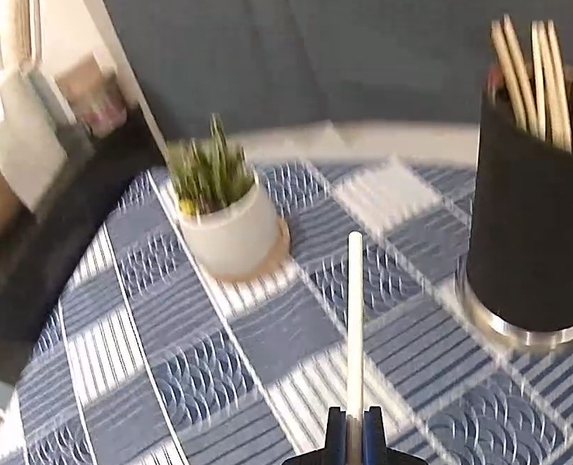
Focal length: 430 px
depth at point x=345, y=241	14.5 inches
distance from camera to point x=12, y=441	12.0 inches
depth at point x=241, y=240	13.1 inches
